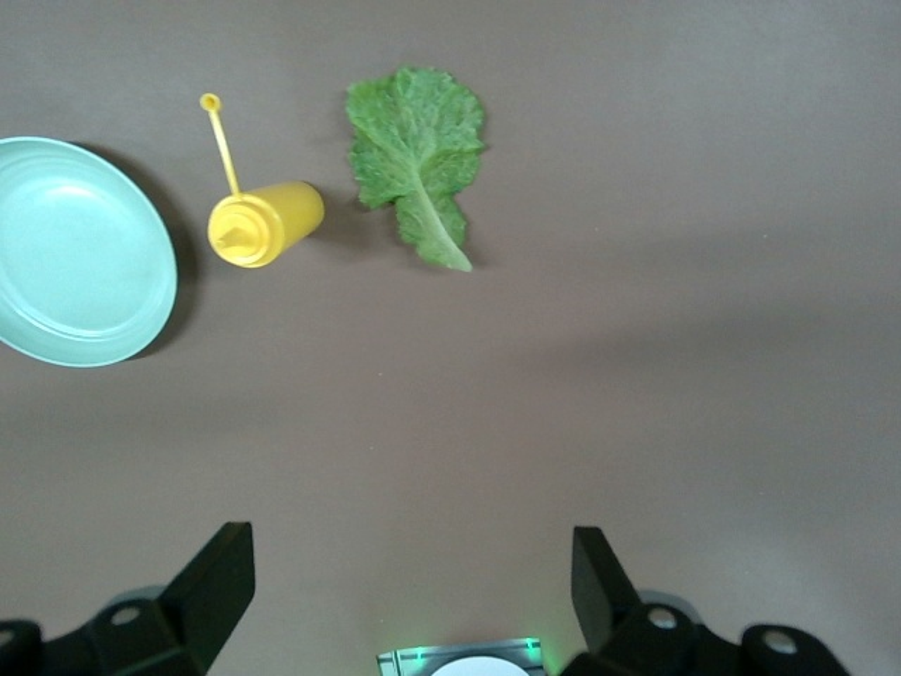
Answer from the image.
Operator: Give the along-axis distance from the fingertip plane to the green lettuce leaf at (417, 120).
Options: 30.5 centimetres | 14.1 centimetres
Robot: 30.5 centimetres
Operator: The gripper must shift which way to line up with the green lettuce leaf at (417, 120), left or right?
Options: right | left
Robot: left
